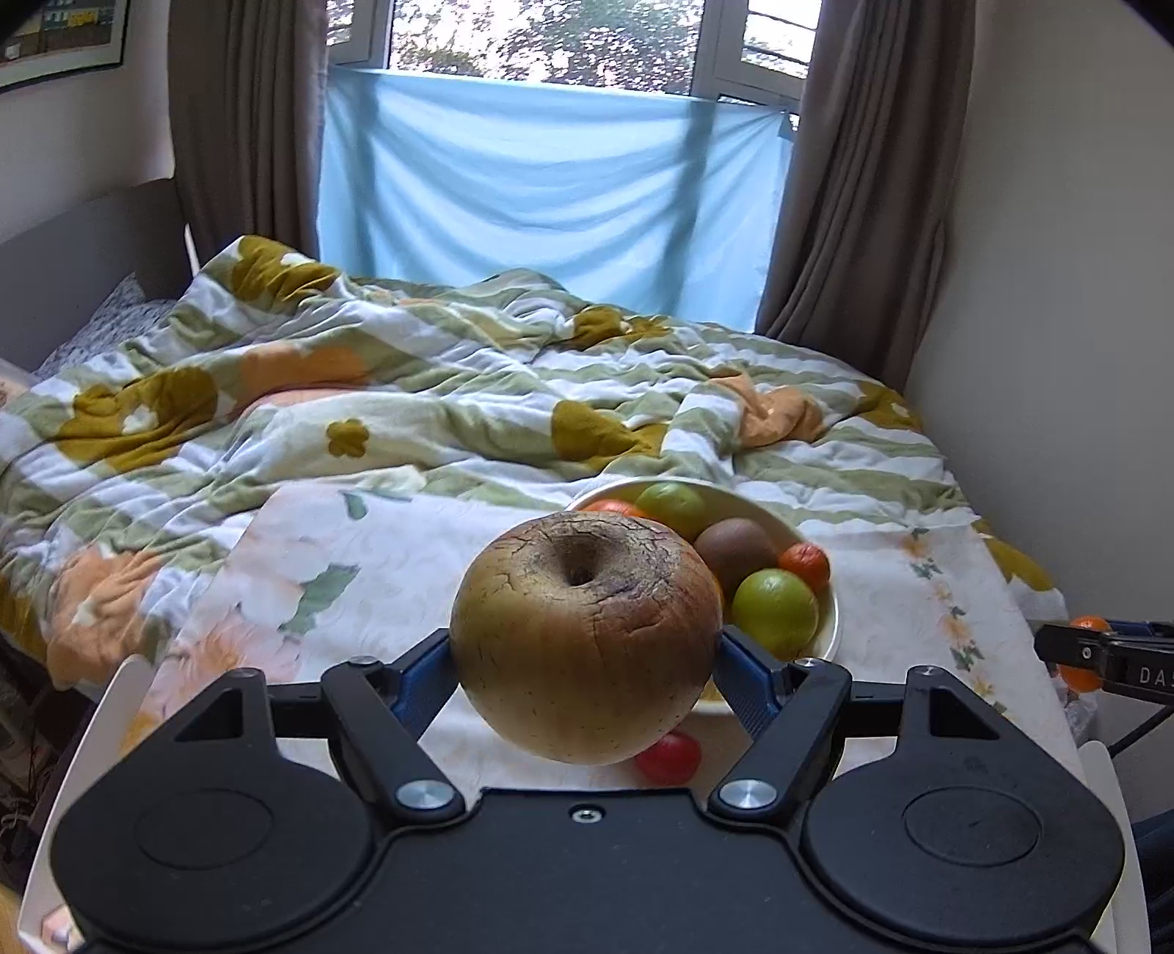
**Estimate the offset from the camera to the kiwi in millimeters, expressed along x right, y down, z forward.**
(94, 23, 339)

**Relative to the camera, where is the wrinkled brown apple? Axes are x right, y down, z forward; units are millimeters.**
(0, 23, 110)

